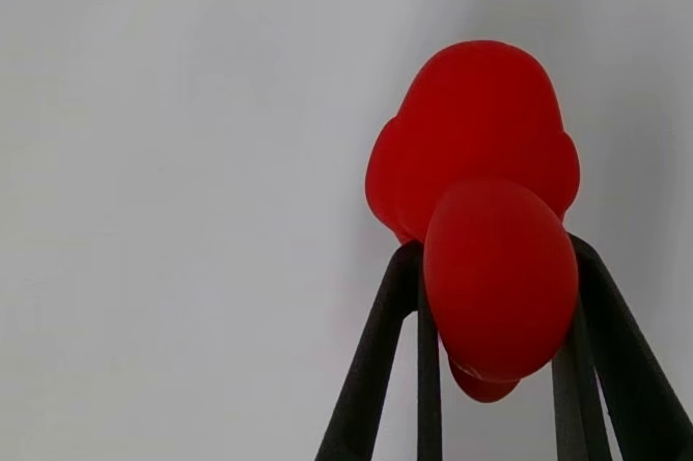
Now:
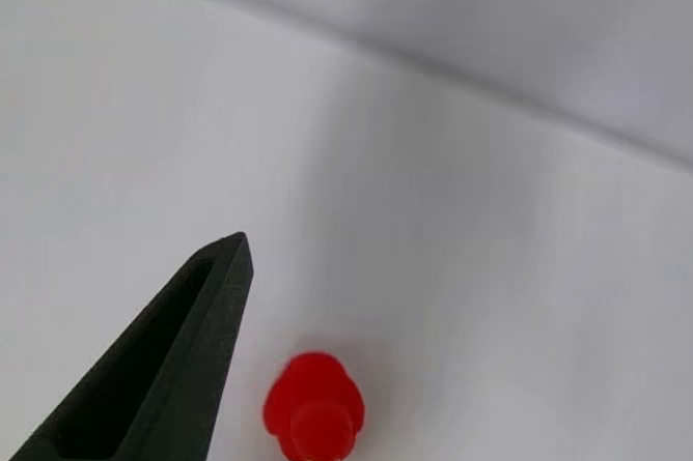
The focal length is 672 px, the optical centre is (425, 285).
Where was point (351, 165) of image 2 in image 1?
[680, 18]
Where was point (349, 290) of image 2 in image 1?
[691, 171]
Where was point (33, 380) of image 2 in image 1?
[350, 274]
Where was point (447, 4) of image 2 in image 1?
out of view
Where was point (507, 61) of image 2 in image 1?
out of view
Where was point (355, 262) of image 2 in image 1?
out of view
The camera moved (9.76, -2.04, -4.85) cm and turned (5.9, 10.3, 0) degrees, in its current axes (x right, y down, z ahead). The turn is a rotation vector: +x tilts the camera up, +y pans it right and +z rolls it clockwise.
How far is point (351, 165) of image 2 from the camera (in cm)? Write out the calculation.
Same point in image 1: (680, 18)
Lens distortion: small
With the camera's turn undone = (680, 18) rotated by (-5.9, -10.3, 0) degrees = (543, 106)
Shift in x = 543 - 351 = 192 px
Pixels from centre = 543 - 425 = 118 px
Depth = (focal length * move right - pixels from centre * move ahead) / shift = (672 * 9.76 - 118 * (-4.85)) / 192 = (6558.72 - (-572.3)) / 192 = 7131.02 / 192 = 37.1 cm
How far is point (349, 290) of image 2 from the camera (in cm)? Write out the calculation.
Same point in image 1: (691, 171)
Lens distortion: small
With the camera's turn undone = (691, 171) rotated by (-5.9, -10.3, 0) degrees = (557, 245)
Shift in x = 557 - 349 = 208 px
Pixels from centre = 557 - 425 = 132 px
Depth = (focal length * move right - pixels from centre * move ahead) / shift = (672 * 9.76 - 132 * (-4.85)) / 208 = (6558.72 - (-640.2)) / 208 = 7198.92 / 208 = 34.6 cm
